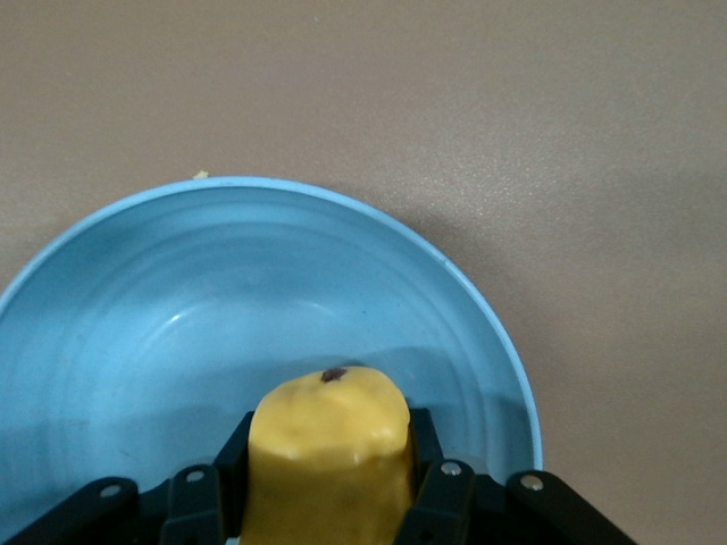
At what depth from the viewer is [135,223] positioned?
14.3cm

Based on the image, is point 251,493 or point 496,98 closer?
point 251,493

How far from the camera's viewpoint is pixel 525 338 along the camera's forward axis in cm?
16.2

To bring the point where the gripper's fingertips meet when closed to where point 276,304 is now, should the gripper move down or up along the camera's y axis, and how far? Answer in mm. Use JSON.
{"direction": "up", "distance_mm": 49}

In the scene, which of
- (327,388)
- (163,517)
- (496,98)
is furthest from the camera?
(496,98)

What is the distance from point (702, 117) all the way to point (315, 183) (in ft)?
0.46

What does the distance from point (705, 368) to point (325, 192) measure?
0.15m

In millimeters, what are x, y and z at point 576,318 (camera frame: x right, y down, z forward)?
(77, 16, 161)

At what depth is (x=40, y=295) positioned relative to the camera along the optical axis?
14.5 centimetres

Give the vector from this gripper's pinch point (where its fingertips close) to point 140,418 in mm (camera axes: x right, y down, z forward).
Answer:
(-75, -5, 1)

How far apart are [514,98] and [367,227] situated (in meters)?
0.07

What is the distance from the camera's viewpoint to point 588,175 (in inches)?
6.16

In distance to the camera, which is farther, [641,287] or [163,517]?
[641,287]

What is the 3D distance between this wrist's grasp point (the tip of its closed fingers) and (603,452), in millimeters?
101

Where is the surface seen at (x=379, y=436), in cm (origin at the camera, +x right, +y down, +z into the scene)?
(0.4, 4.7, 12.7)

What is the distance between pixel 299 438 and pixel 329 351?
1.61 inches

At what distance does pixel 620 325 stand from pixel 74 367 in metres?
0.20

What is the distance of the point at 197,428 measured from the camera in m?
0.16

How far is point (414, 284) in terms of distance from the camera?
15.0cm

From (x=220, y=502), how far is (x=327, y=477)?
0.03 metres

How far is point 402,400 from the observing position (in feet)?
0.47

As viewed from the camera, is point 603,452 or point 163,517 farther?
point 603,452

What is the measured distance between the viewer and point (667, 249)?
158 mm

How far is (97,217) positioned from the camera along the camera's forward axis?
0.14m

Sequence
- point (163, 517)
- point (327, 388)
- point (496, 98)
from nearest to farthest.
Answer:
point (163, 517) → point (327, 388) → point (496, 98)

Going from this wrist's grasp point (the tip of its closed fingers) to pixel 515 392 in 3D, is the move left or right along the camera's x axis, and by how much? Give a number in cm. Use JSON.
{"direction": "right", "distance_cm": 5.9}

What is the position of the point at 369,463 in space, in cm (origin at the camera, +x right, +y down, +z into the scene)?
(0.1, 5.3, 12.4)
